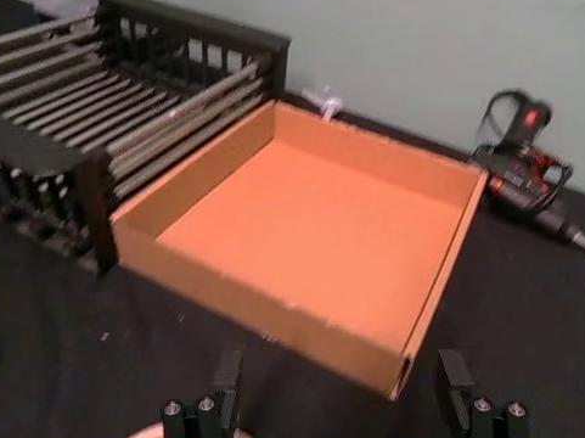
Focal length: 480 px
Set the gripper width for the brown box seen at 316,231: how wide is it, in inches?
Looks like 7.9 in.
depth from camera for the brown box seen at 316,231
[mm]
It's about 361 mm away.
